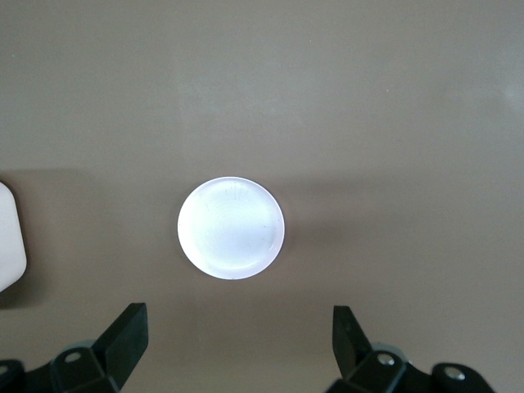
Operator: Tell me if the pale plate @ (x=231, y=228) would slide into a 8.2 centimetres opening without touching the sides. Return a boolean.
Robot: false
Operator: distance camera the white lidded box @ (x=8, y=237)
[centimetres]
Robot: 52.8 centimetres
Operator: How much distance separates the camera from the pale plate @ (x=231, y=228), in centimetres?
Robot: 56.7 centimetres
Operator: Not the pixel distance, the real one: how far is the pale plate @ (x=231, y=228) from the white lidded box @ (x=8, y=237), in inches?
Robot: 14.7 inches
